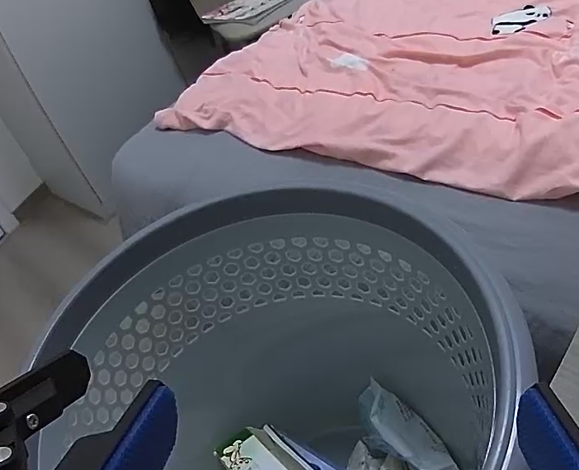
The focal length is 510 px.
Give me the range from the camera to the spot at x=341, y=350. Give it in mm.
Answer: It's roughly 362 millimeters from the lens.
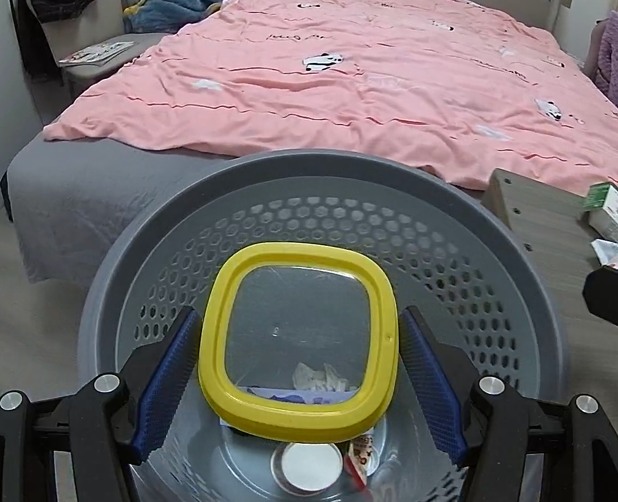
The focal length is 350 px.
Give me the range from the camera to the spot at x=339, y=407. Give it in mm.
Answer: It's roughly 94 millimeters from the lens.
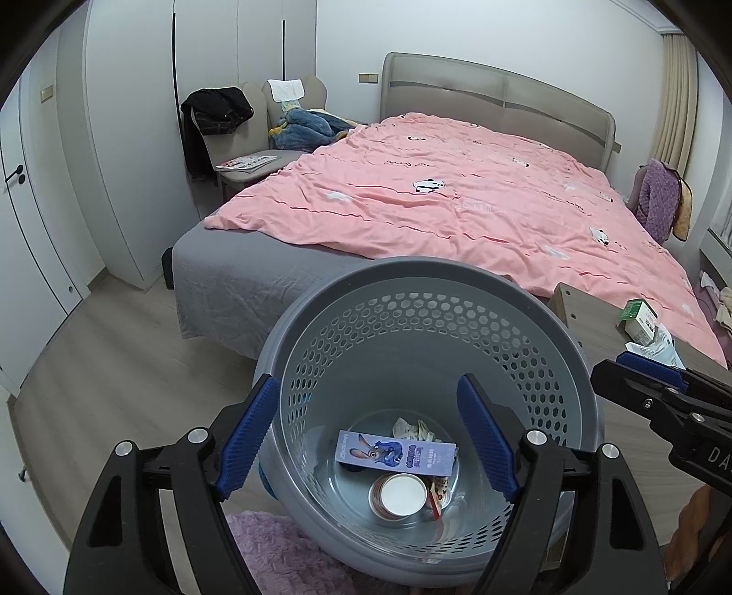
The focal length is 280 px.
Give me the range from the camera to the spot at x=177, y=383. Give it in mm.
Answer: It's roughly 832 millimeters from the lens.
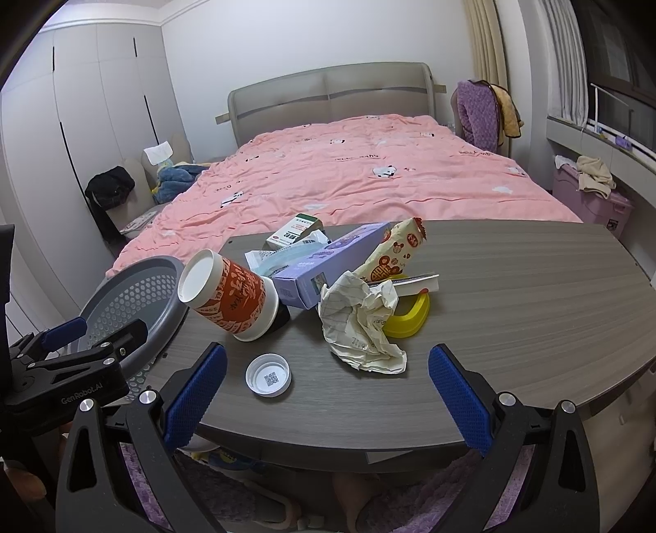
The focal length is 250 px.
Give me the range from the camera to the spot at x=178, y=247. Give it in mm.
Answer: It's roughly 675 millimeters from the lens.
